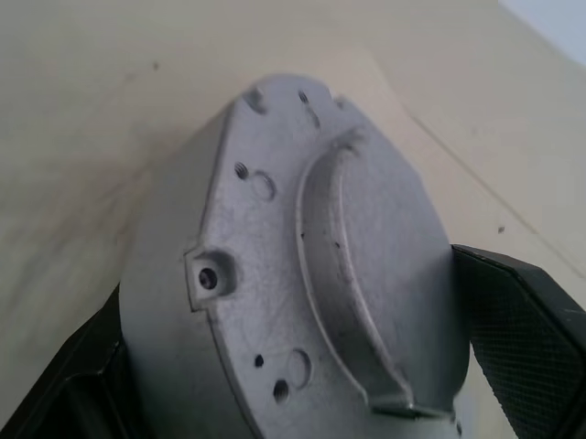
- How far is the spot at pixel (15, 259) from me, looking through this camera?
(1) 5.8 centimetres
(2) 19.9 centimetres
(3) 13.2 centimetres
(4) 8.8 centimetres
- (4)
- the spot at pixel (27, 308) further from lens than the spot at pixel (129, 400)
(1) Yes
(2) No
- (1)
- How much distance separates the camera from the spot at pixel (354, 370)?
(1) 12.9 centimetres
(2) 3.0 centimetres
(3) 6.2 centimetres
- (3)
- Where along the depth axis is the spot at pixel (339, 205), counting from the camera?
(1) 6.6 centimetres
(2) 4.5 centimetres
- (1)
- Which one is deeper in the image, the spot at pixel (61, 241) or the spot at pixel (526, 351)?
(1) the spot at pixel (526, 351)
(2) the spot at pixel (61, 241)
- (2)
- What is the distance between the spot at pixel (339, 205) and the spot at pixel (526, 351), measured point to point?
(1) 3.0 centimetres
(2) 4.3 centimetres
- (2)
